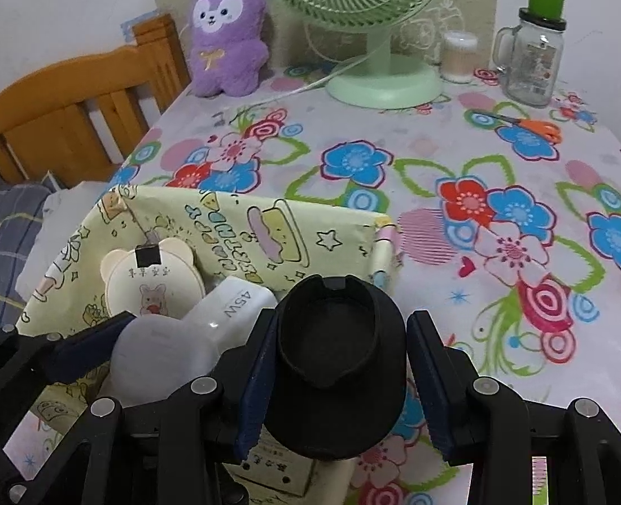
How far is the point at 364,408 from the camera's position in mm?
105

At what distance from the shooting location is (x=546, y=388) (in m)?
0.182

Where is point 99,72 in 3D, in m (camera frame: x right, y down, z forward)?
(-0.440, -0.352, 0.541)

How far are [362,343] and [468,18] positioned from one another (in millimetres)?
573

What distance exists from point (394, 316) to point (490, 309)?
0.152 meters

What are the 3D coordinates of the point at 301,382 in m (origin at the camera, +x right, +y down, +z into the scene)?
(-0.004, 0.043, 0.110)

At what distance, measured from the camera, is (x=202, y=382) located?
83mm

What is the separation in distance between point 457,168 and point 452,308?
0.550 ft

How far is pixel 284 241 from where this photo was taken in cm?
19.7

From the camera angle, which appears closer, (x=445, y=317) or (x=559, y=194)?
(x=445, y=317)

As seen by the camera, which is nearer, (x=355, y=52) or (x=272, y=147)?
(x=272, y=147)

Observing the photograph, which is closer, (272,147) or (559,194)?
(559,194)

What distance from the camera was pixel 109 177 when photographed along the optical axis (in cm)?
76.6

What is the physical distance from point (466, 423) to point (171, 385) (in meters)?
0.109

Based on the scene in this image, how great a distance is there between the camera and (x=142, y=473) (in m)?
0.071

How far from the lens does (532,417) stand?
0.216 feet

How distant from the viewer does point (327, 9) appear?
313 mm

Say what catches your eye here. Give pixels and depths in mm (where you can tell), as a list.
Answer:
- purple plush (226, 26): 423 mm
- wooden headboard (64, 110): 616 mm
- floral tablecloth (517, 184): 304 mm
- cotton-swab jar (459, 55): 424 mm
- glass mug jar (534, 55)
